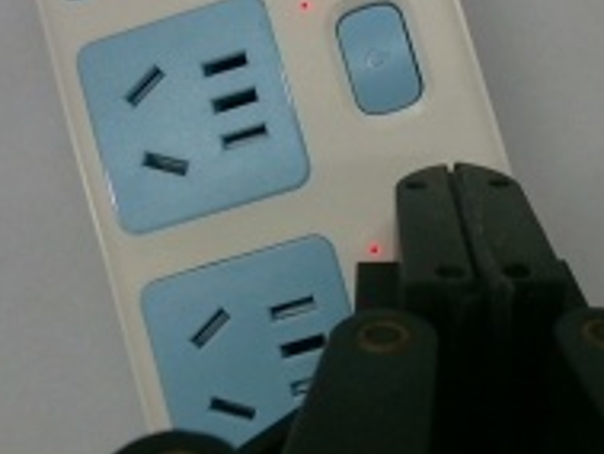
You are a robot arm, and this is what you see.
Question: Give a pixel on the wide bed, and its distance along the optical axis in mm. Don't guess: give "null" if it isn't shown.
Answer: null

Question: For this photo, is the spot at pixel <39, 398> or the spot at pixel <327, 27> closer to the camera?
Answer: The spot at pixel <327, 27>

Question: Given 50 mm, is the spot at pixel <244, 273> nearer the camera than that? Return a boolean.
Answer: False

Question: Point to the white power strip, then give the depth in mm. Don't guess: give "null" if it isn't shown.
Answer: <199, 81>, 120 mm

